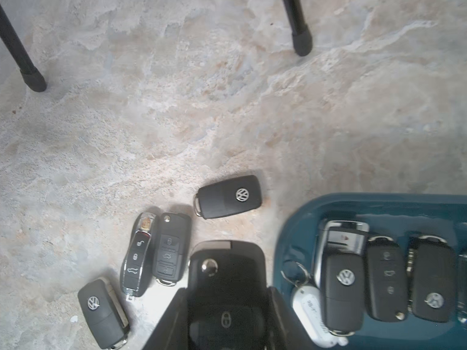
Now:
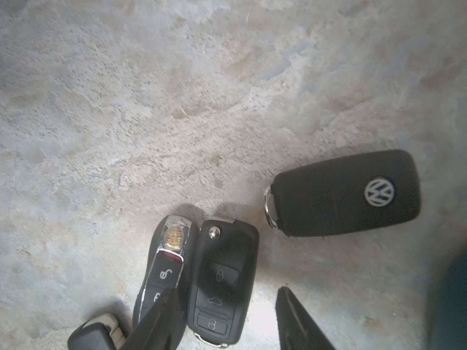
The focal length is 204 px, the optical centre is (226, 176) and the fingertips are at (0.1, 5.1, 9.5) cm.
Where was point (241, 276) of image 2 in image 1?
[181, 240]
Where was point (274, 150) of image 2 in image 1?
[200, 176]
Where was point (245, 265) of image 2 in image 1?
[183, 235]
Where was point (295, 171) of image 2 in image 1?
[206, 186]
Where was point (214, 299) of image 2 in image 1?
[166, 255]
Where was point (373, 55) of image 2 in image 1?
[244, 131]
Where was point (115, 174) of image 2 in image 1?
[112, 191]
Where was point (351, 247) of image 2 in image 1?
[239, 225]
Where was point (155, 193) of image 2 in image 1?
[135, 201]
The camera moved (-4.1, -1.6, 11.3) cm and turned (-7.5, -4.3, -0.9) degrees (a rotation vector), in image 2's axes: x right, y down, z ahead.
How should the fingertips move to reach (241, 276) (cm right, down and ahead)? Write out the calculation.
Same point in image 1: (181, 240)
Lens distortion: small
With the camera's turn undone = (181, 240) rotated by (7.5, 4.3, 0.9) degrees = (197, 210)
Disparity in y = 210 - 276 = -66 px
Pixels from centre = 210 - 176 = 34 px
Depth = (focal length × move down - pixels from centre × move ahead) / disparity = (204 × (-1.6) - 34 × 11.3) / (-66) = (-326.4 - 384.2) / (-66) = -710.6 / (-66) = 10.8 cm
Right of the camera ≈ 0.8 cm
Down from the camera ≈ 4.9 cm
Offset = (right, down, depth) - fingertips = (0.8, 4.9, 10.8) - (0.1, 5.1, 9.5) = (0.7, -0.2, 1.3) cm
Between the fingers? maybe
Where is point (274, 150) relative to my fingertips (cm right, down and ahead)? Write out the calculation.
Same point in image 1: (200, 176)
Lens distortion: small
With the camera's turn undone = (200, 176) rotated by (7.5, 4.3, 0.9) degrees = (216, 149)
Disparity in x = 216 - 274 = -58 px
Pixels from centre = 216 - 226 = -10 px
Depth = (focal length × move right - pixels from centre × move ahead) / disparity = (204 × (-4.1) - (-10) × 11.3) / (-58) = (-836.4 - (-113)) / (-58) = -723.4 / (-58) = 12.5 cm
Right of the camera ≈ 2.9 cm
Down from the camera ≈ -1.4 cm
Offset = (right, down, depth) - fingertips = (2.9, -1.4, 12.5) - (0.1, 5.1, 9.5) = (2.8, -6.5, 3.0) cm
Between the fingers? no
